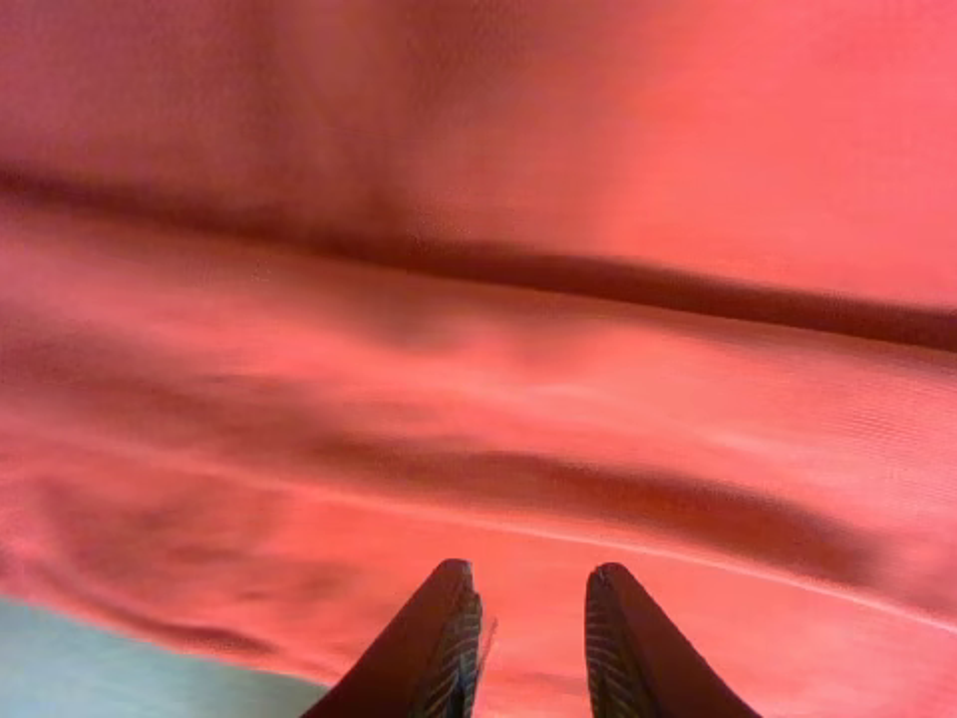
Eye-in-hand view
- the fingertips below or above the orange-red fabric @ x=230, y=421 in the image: Below
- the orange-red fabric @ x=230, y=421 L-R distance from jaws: Left: 7 centimetres
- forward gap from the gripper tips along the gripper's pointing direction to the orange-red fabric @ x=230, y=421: 5 centimetres
